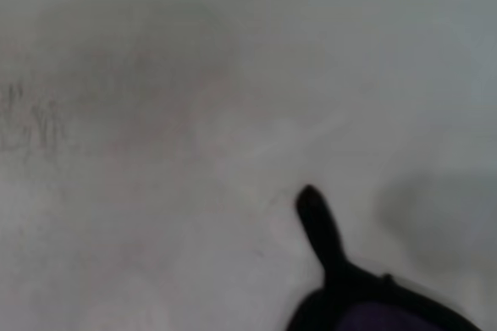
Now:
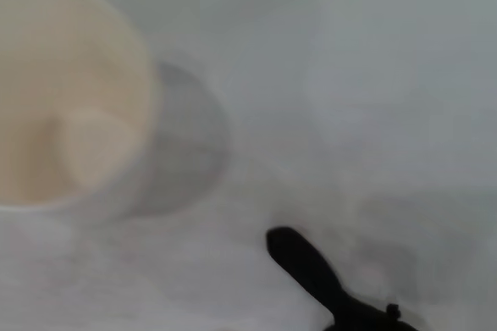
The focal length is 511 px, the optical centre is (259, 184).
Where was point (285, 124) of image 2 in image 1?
out of view
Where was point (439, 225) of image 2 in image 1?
[82, 54]
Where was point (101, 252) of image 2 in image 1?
out of view
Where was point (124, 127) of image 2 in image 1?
out of view
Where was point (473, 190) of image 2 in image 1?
[103, 21]
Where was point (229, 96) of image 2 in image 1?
out of view
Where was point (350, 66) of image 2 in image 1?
out of view
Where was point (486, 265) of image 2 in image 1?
[125, 69]
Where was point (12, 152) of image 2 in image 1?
out of view
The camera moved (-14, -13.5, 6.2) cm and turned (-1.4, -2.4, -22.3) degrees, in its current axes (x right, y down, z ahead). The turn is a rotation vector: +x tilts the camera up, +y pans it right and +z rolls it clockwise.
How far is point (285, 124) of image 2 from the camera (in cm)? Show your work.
Match in image 1: out of view, so can't triangulate
Depth: about 25.1 cm
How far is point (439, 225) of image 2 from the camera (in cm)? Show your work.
Match in image 1: (82, 54)
Lens distortion: small
Corrected for the turn = (82, 54) rotated by (1.4, 2.4, 22.3) degrees = (168, -11)
Disparity in x = 168 - 439 = -271 px
Pixels from centre = 168 - 259 = -91 px
Depth = (focal length * move right - pixels from centre * move ahead) / disparity = (511 * (-14) - (-91) * 6.2) / (-271) = (-7154 - (-564.2)) / (-271) = -6589.8 / (-271) = 24.3 cm
